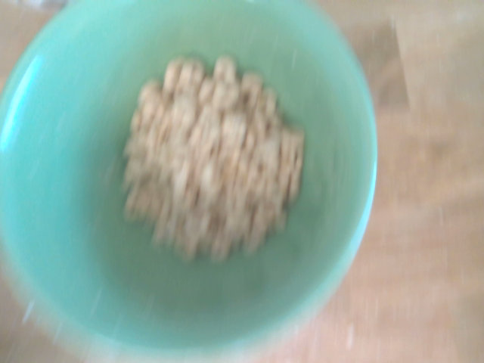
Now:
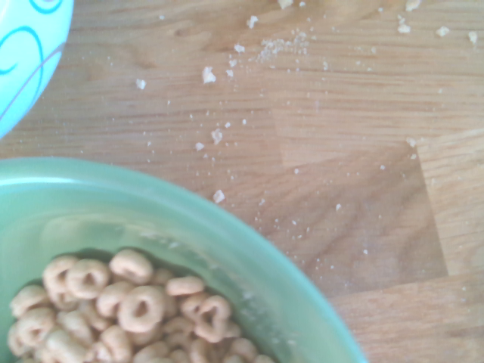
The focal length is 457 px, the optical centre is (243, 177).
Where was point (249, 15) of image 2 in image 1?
out of view
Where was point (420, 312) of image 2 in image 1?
[391, 123]
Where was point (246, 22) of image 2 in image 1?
out of view
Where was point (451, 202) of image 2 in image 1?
[414, 58]
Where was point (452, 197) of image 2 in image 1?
[415, 55]
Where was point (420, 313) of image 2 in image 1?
[390, 123]
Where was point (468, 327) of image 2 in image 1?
[420, 132]
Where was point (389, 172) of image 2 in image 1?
[377, 38]
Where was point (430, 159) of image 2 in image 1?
[403, 32]
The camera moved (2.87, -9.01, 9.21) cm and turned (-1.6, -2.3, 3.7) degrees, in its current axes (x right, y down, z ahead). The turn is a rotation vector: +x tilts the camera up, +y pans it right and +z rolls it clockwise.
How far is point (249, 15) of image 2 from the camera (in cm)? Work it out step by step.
Match in image 1: out of view, so can't triangulate
Depth ≈ 17.7 cm
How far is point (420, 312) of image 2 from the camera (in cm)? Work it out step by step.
Match in image 1: (391, 123)
Lens distortion: small
Corrected for the turn = (391, 123) rotated by (1.6, 2.3, -3.7) degrees = (408, 99)
Parallax in y = 99 - 312 = -213 px
Pixels from centre = 99 - 177 = -78 px
Depth = (focal length * move down - pixels from centre * move ahead) / parallax = (457 * (-9.01) - (-78) * 9.21) / (-213) = (-4117.57 - (-718.38)) / (-213) = -3399.19 / (-213) = 16.0 cm
